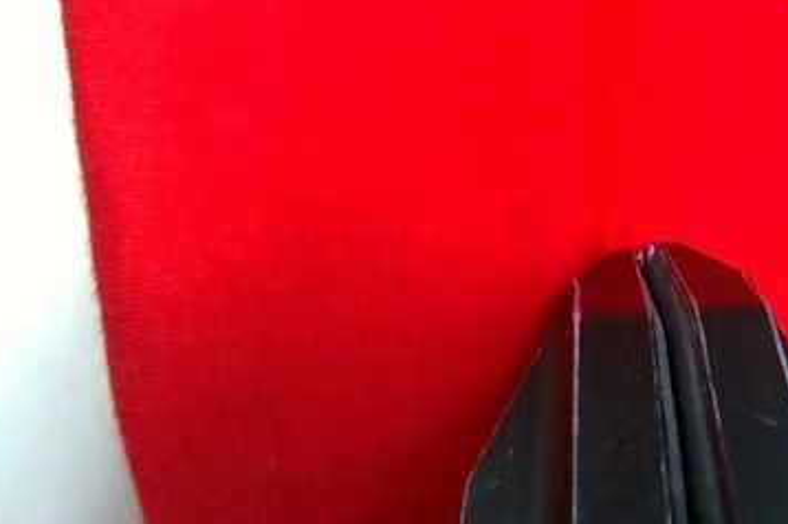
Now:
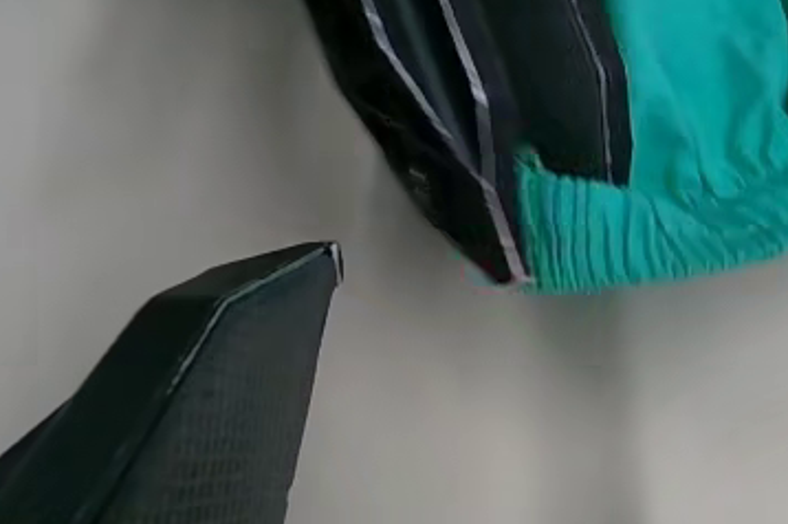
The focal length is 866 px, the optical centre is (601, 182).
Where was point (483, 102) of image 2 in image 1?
moved
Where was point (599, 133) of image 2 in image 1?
moved
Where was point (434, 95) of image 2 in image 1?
moved
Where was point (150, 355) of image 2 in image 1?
on the gripper
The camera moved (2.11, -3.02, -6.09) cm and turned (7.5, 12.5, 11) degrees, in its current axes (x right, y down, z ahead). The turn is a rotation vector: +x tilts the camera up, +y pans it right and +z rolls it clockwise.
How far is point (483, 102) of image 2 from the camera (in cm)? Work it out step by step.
Match in image 1: it moved, so can't triangulate
Depth by eye ≈ 12.3 cm
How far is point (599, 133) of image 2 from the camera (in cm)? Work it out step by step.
Match in image 1: it moved, so can't triangulate
Depth by eye ≈ 15.1 cm
